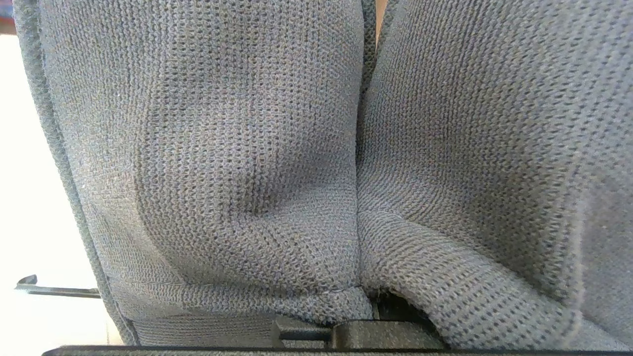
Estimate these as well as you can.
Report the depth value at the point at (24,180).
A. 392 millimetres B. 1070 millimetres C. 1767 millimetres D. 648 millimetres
D
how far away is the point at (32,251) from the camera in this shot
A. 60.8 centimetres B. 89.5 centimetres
A
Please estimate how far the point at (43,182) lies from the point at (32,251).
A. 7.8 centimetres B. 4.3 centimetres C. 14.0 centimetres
C
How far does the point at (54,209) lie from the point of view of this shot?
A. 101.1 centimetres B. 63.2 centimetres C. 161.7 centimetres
B
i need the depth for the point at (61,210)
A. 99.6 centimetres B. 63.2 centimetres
B
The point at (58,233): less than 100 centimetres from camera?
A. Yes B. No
A
